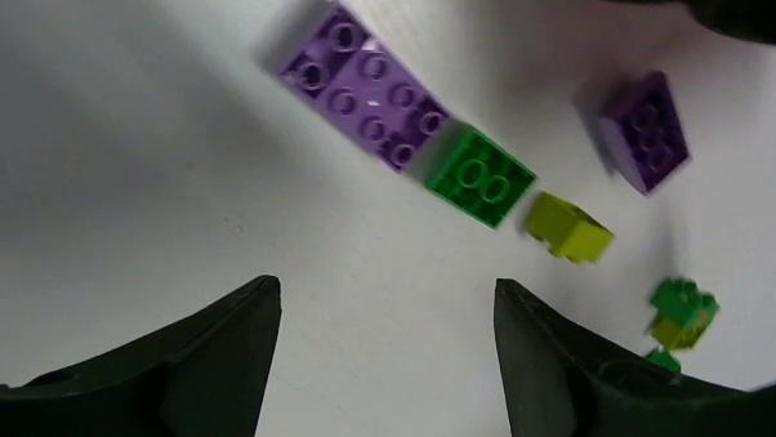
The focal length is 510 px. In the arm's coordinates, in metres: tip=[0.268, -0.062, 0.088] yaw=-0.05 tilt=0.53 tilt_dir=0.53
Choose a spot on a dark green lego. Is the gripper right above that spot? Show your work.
Dark green lego: at (480, 178)
Spot straight below the gripper: (306, 173)
Gap right in the image ≈ 0.070 m
Gap up in the image ≈ -0.007 m
Image right, in the arm's axes = (cos(yaw), sin(yaw)) = (cos(-0.05), sin(-0.05)) = (0.999, -0.050)
Image up, in the arm's axes = (-sin(yaw), cos(yaw)) = (0.050, 0.999)
Move = gap right · image right + gap up · image up = 0.070 · (0.999, -0.050) + (-0.007) · (0.050, 0.999) = (0.070, -0.010) m
Target = tip + move = (0.268, -0.062) + (0.070, -0.010) = (0.338, -0.072) m
Length of the move = √(0.070² + (-0.010)²) = 0.071 m
Lined up (within 0.02 m)? 0.071 ≥ 0.02, so no
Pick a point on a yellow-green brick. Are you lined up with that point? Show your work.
Yellow-green brick: at (574, 236)
Spot straight below the gripper: (306, 173)
Gap right in the image ≈ 0.122 m
Gap up in the image ≈ -0.047 m
Image right, in the arm's axes = (cos(yaw), sin(yaw)) = (cos(-0.05), sin(-0.05)) = (0.999, -0.050)
Image up, in the arm's axes = (-sin(yaw), cos(yaw)) = (0.050, 0.999)
Move = gap right · image right + gap up · image up = 0.122 · (0.999, -0.050) + (-0.047) · (0.050, 0.999) = (0.120, -0.053) m
Target = tip + move = (0.268, -0.062) + (0.120, -0.053) = (0.388, -0.115) m
Length of the move = √(0.120² + (-0.053)²) = 0.131 m
Lined up (within 0.02 m)? 0.131 ≥ 0.02, so no
